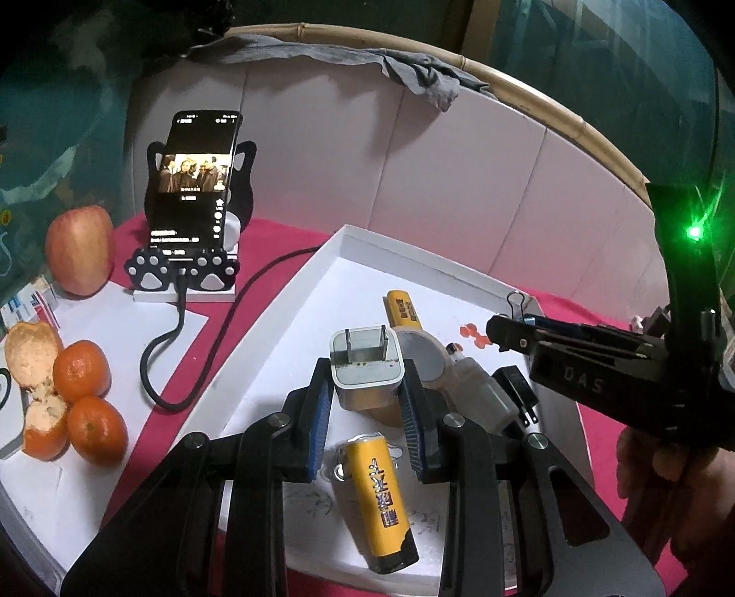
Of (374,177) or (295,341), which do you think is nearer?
(295,341)

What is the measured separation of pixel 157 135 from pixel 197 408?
0.393 metres

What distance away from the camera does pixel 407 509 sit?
13.0 centimetres

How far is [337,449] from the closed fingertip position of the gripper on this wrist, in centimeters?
6.1

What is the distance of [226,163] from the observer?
21.4 cm

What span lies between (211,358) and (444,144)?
333 mm

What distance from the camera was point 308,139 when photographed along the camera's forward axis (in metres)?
0.300

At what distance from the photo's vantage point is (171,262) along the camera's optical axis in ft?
0.638

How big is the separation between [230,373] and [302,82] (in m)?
0.319

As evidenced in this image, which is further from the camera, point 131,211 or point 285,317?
point 131,211

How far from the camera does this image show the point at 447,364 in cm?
16.9

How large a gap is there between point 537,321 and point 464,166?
0.227m

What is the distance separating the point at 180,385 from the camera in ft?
0.510

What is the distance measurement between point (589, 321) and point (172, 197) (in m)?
0.615

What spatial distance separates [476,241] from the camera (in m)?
0.371

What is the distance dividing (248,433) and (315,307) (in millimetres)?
184

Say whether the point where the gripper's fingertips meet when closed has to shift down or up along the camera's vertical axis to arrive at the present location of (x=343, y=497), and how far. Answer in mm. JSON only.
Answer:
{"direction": "down", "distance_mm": 75}

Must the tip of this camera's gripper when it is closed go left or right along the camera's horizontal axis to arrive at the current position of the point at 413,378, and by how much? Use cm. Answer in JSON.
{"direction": "right", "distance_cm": 1.9}

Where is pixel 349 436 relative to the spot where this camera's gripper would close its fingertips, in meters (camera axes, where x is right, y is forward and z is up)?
(-0.008, 0.033, -0.050)

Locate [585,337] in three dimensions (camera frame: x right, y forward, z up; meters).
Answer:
(0.148, 0.145, -0.024)

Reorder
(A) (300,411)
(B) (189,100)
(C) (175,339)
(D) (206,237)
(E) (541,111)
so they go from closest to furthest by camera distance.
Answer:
(A) (300,411) → (C) (175,339) → (D) (206,237) → (B) (189,100) → (E) (541,111)

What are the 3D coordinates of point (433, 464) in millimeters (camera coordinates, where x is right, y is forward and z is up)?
(19, 65, -44)

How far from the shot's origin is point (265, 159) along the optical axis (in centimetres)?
31.2

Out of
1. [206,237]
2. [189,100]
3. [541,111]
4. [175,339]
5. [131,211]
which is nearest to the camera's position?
[175,339]

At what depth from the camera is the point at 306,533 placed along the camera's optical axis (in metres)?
0.108

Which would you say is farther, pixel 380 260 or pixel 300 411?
pixel 380 260

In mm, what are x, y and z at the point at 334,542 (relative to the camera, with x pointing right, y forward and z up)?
(-15, 107, -126)
